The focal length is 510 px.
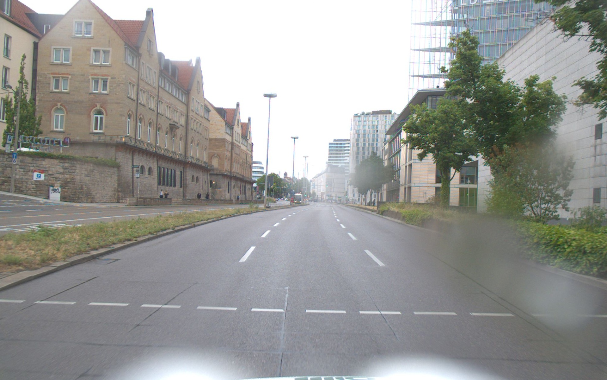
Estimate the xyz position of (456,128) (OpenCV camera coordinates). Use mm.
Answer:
(10077, -3778, 34644)

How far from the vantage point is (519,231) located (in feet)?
40.3

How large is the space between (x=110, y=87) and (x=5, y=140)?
1208cm

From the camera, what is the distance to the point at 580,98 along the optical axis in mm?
15219

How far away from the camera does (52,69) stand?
54.3m

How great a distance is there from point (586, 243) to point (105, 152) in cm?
5183

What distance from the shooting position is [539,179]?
1757 cm

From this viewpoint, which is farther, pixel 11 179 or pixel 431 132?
pixel 11 179

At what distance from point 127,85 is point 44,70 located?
8.66m

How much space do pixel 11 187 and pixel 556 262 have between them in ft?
138

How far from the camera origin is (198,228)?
19.8m

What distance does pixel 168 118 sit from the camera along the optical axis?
6979 cm

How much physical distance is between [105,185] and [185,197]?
2628 centimetres

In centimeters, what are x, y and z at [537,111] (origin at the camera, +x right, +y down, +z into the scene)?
(1053, -327, 2344)

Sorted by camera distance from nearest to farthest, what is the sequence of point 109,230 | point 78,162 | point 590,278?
point 590,278 → point 109,230 → point 78,162

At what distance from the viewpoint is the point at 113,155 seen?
53.8 m

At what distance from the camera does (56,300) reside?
22.3 feet

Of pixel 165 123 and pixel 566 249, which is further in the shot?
pixel 165 123

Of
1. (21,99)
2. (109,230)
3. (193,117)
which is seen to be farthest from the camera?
(193,117)

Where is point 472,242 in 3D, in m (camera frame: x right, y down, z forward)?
(4.86, 1.57, 15.12)

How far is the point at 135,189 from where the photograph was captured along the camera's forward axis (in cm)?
5719

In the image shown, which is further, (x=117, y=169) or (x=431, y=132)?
(x=117, y=169)

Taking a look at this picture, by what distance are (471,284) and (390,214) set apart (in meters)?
26.2
